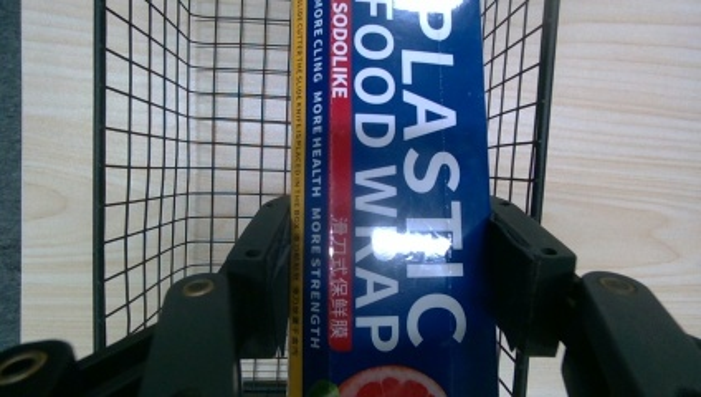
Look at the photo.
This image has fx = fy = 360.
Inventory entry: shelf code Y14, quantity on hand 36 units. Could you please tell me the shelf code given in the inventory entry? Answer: Shelf code Y14
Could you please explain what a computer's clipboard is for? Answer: It temporarily holds copied or cut content so that it can be pasted elsewhere.
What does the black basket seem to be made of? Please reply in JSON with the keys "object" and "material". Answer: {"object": "black basket", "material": "metal wire"}
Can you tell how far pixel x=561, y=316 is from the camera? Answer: 0.073 metres
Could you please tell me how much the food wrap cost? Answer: I'm afraid the photo doesn't show what the food wrap cost.
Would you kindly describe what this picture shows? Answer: A gripper's two black jaws hold a blue box of plastic food wrap above a black wire basket on a pale wood-grain surface.
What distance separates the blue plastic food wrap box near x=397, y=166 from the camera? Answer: 0.086 metres
